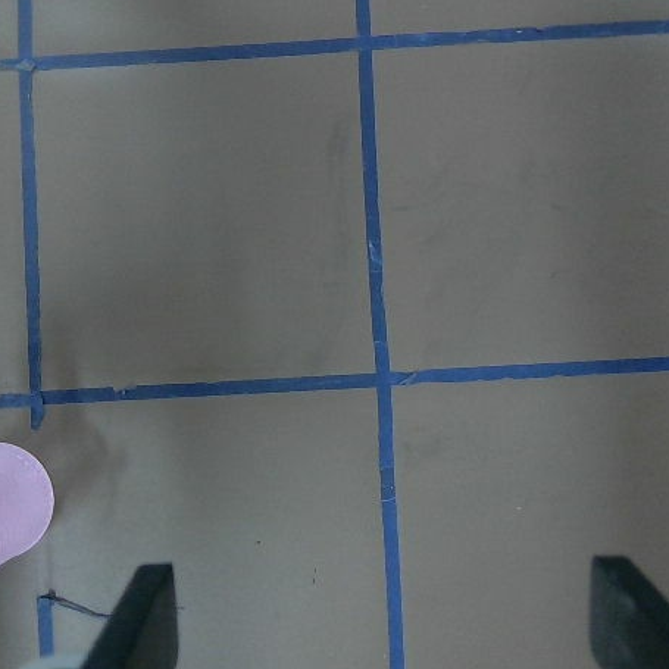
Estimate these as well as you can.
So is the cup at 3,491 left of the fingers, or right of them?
left
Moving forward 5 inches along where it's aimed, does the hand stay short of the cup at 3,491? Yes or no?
yes
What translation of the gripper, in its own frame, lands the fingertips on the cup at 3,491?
left: 8.3 inches / down: 2.7 inches / forward: 9.8 inches
